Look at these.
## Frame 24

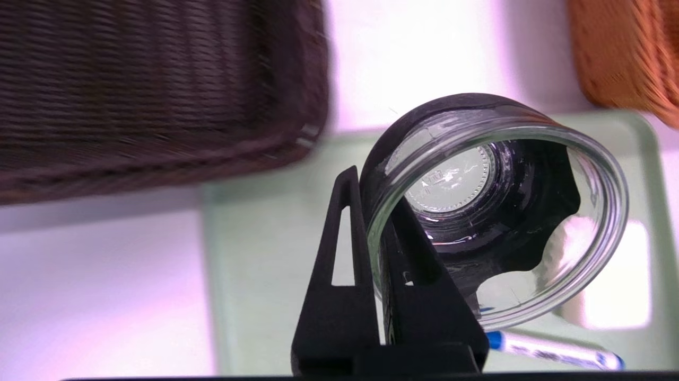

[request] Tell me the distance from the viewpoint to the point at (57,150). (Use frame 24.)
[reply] 9.6 inches
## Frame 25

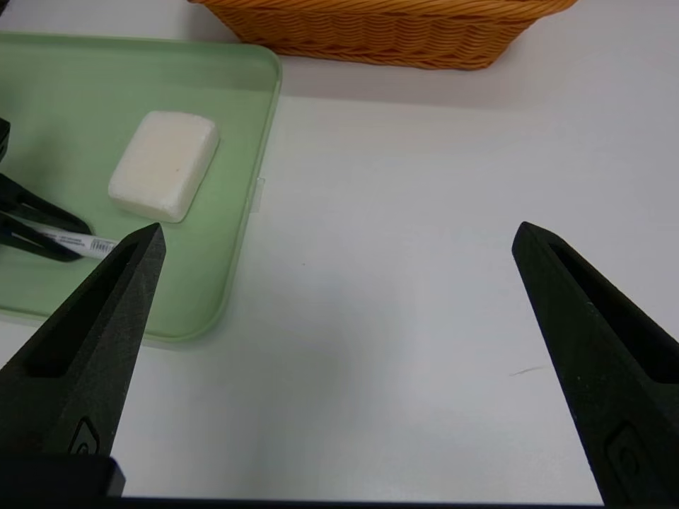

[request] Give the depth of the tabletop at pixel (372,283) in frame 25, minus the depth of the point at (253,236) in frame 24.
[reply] 2.3 inches
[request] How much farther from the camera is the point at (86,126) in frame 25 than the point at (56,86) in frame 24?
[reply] 5.3 inches
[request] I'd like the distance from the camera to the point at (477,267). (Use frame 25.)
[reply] 12.9 inches
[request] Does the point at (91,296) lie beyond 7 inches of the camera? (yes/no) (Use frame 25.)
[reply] No
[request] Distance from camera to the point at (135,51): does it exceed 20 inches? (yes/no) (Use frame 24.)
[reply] No
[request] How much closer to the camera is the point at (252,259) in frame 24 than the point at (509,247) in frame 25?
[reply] 2.8 inches
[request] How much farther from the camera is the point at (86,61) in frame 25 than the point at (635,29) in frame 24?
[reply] 7.5 inches
